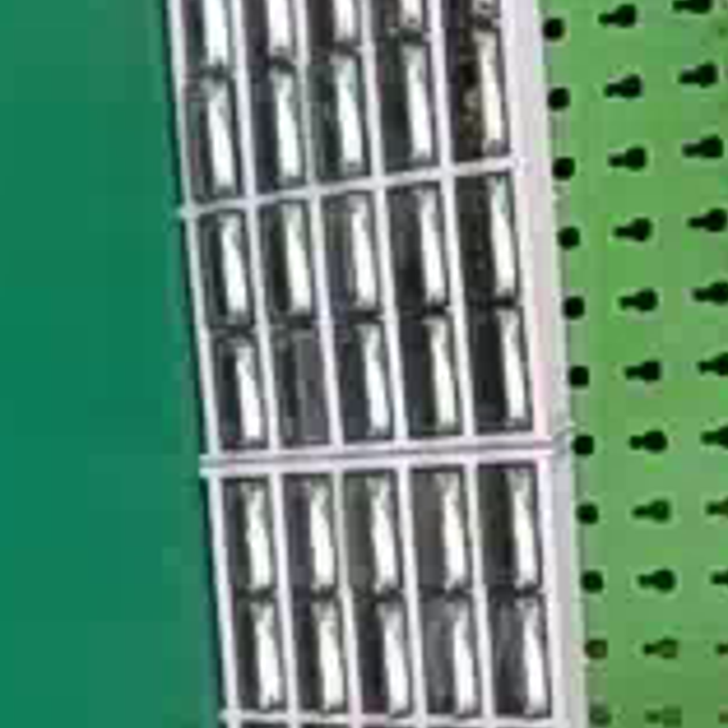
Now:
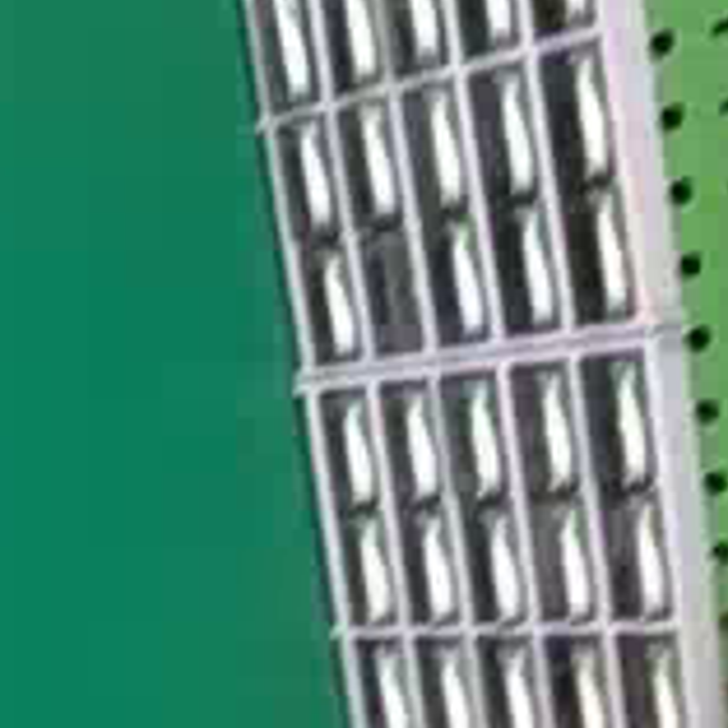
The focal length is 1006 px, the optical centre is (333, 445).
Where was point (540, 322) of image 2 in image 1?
[442, 427]
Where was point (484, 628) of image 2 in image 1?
[371, 718]
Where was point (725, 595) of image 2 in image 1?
[595, 690]
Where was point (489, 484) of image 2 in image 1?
[384, 579]
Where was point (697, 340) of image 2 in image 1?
[582, 447]
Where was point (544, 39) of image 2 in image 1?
[462, 163]
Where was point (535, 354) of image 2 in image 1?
[435, 457]
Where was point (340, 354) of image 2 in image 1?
[246, 442]
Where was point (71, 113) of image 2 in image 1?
[4, 198]
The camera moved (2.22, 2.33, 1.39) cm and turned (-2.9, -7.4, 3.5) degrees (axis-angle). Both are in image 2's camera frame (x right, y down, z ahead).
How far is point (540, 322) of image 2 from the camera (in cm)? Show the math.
Match in image 1: (442, 427)
Lens distortion: small
Without the rotation = (442, 427) rotated by (2.9, 7.4, -3.5) degrees = (574, 364)
Shift in y = 364 − 322 = 42 px
Pixels from centre = 364 − 445 = -81 px
Depth = (focal length × move down − pixels from centre × move ahead) / shift = (1006 × 2.33 − (-81) × 1.39) / 42 = (2343.98 − (-112.59)) / 42 = 2456.57 / 42 = 58.5 cm
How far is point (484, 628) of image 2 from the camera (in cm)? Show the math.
Match in image 1: (371, 718)
Lens distortion: small
Without the rotation = (371, 718) rotated by (2.9, 7.4, -3.5) degrees = (516, 661)
Shift in y = 661 − 628 = 33 px
Pixels from centre = 661 − 445 = 216 px
Depth = (focal length × move down − pixels from centre × move ahead) / shift = (1006 × 2.33 − 216 × 1.39) / 33 = (2343.98 − 300.24) / 33 = 2043.74 / 33 = 61.9 cm
